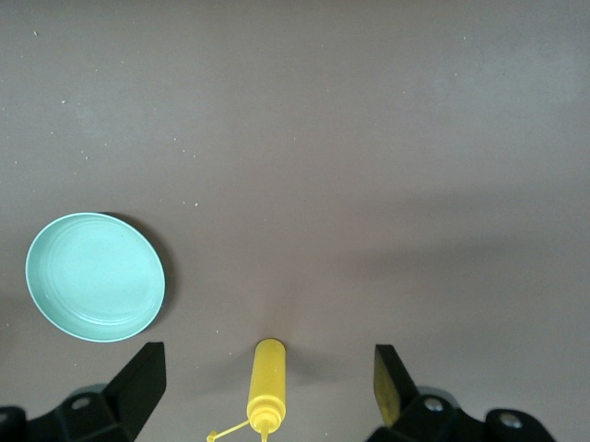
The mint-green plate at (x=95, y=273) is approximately twenty centimetres in width.
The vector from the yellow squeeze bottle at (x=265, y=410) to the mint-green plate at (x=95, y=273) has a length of thirty-two centimetres.
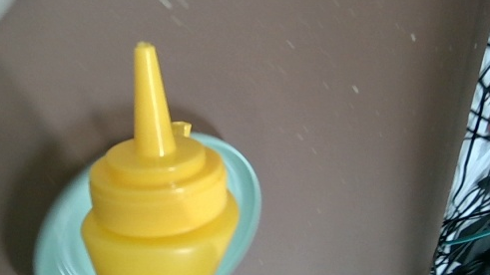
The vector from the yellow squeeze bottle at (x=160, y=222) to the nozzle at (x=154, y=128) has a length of two centimetres.
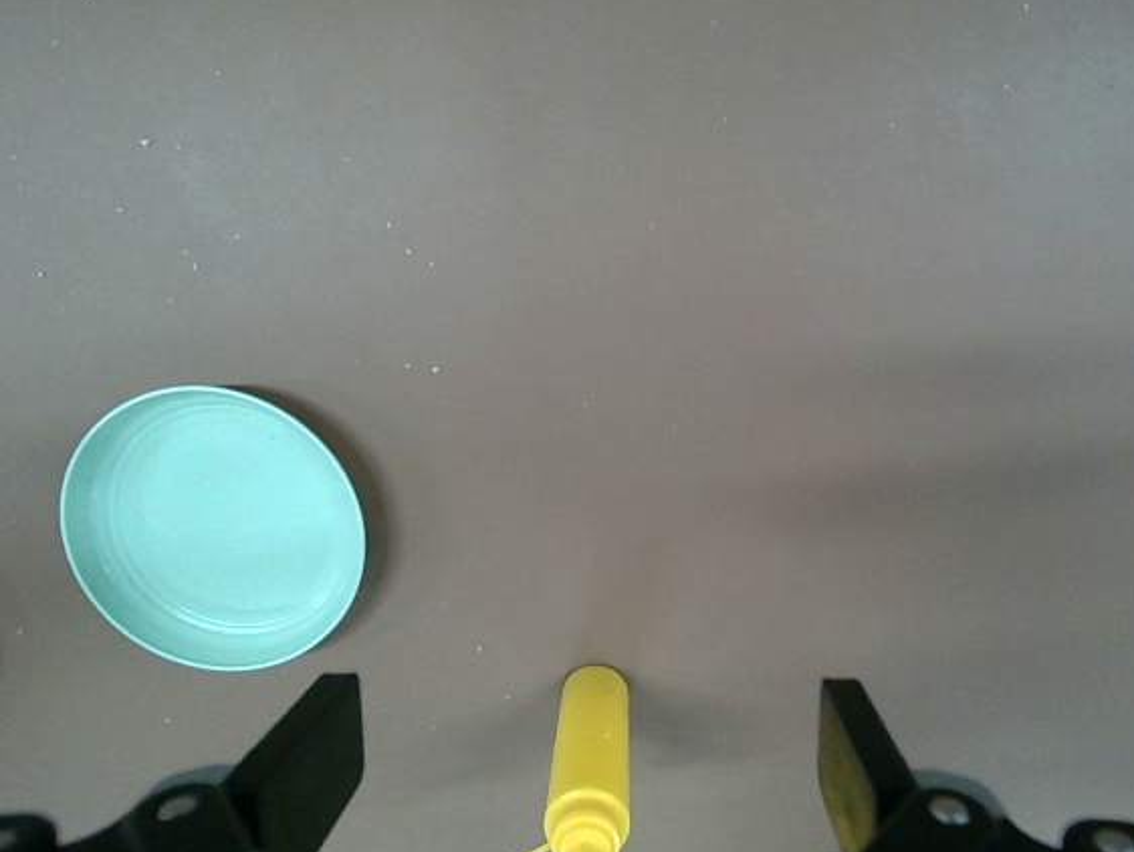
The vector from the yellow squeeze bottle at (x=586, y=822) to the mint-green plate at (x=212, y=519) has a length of thirty-three centimetres.
